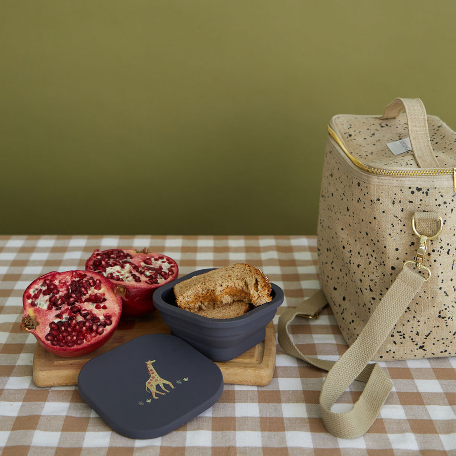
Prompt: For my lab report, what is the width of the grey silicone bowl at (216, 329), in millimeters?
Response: Around 119 millimeters

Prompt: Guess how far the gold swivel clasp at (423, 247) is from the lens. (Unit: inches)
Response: Around 32.0 inches

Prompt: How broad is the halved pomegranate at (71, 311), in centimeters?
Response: Around 9.6 centimeters

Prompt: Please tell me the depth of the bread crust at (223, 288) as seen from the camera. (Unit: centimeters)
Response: Around 84.7 centimeters

